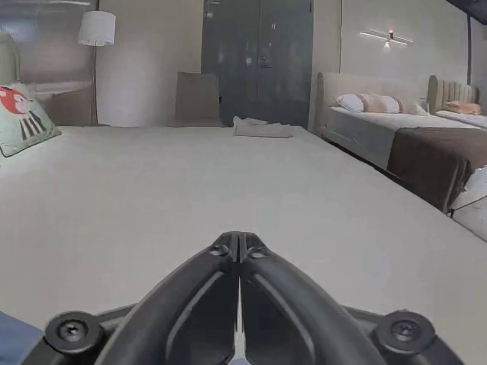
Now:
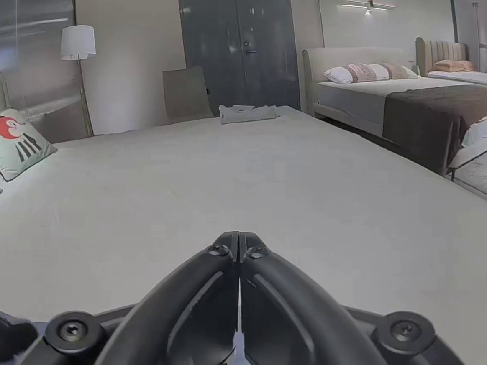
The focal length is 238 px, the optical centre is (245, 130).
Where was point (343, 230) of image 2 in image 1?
[358, 261]
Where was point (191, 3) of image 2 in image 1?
[215, 9]
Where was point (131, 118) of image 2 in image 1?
[139, 114]
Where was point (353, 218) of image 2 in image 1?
[368, 250]
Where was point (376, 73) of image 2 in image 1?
[387, 106]
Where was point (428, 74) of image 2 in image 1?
[437, 112]
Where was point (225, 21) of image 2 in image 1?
[246, 33]
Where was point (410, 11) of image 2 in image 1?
[428, 49]
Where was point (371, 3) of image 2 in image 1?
[391, 35]
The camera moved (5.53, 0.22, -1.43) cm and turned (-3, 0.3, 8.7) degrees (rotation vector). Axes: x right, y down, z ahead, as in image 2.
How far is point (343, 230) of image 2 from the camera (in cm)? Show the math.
In image 1: (358, 261)
Lens distortion: too large to triangulate
Depth: about 36.9 cm
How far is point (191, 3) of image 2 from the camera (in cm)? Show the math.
In image 1: (215, 9)
Lens distortion: too large to triangulate
Depth: about 261.5 cm
